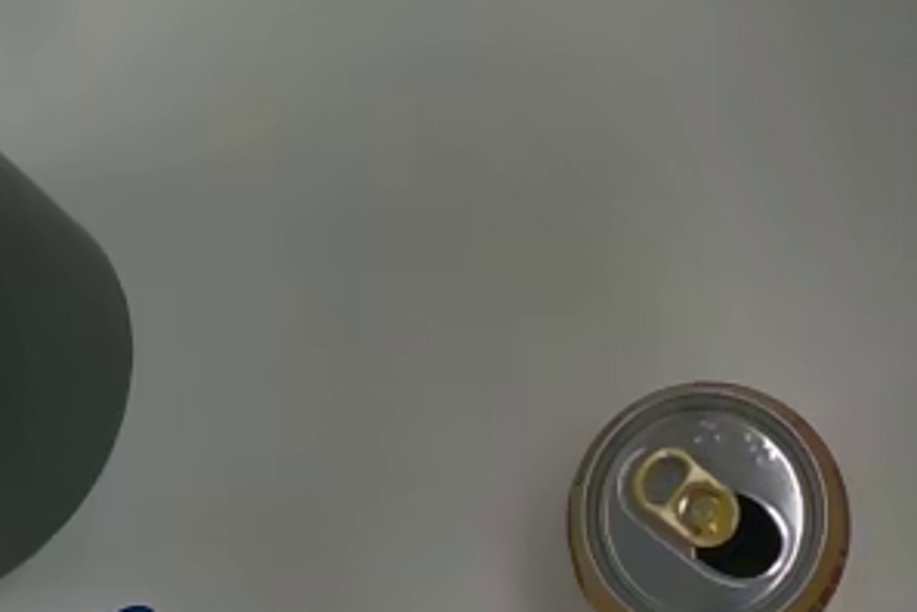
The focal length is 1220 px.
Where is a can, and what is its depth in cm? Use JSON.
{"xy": [683, 523], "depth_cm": 26.8}
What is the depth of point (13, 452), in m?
0.373
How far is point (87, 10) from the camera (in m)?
0.487
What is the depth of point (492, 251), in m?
0.431
